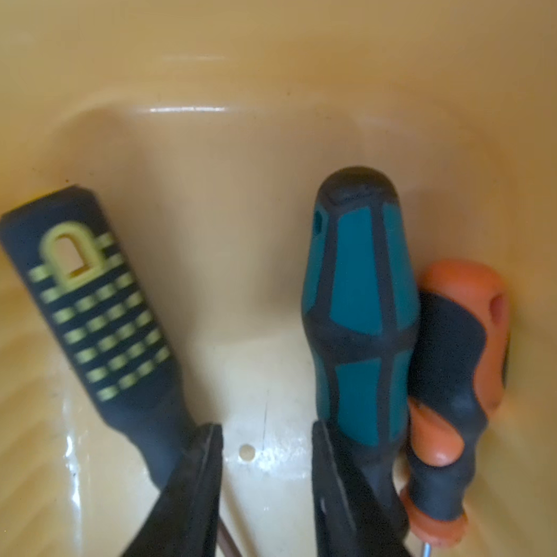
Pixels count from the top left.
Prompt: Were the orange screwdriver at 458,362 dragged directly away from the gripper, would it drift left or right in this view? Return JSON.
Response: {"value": "right"}

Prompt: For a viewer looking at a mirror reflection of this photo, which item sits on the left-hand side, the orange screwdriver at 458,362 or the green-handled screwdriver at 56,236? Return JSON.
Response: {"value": "the orange screwdriver"}

